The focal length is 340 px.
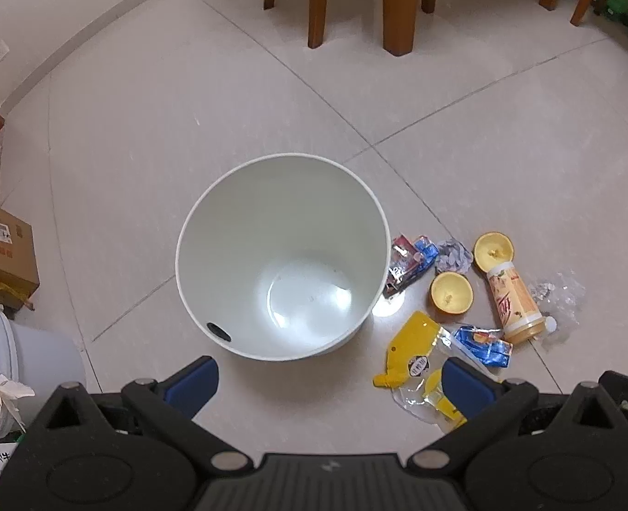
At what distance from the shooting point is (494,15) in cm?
82.6

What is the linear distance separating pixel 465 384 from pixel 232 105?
2.721ft

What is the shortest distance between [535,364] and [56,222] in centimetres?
121.3

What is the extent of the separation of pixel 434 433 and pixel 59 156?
4.205ft

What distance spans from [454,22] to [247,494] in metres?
1.171

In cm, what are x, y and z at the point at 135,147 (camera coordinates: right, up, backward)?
(-47.9, 29.3, -80.0)

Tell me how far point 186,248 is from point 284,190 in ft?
0.471

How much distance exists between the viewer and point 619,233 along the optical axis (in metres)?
0.556

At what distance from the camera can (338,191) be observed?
41.3 cm

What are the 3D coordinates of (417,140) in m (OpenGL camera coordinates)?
(0.216, 0.248, -0.683)

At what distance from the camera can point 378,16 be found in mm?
834

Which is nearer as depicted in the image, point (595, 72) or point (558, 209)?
point (558, 209)

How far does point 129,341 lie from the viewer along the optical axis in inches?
24.76

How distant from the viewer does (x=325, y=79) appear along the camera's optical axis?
2.519 feet

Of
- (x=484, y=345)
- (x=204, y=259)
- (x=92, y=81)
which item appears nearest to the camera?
(x=204, y=259)

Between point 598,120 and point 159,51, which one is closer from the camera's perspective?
point 598,120

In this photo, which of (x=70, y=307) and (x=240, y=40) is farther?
(x=240, y=40)

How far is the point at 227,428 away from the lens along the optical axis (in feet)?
1.797

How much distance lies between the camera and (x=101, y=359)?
0.631 meters

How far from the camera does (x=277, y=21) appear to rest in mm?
892

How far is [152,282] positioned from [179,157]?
0.990 feet

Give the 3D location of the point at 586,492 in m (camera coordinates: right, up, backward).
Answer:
(0.048, -0.042, -0.035)

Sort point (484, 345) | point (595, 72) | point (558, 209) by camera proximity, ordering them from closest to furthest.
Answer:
point (484, 345) → point (558, 209) → point (595, 72)
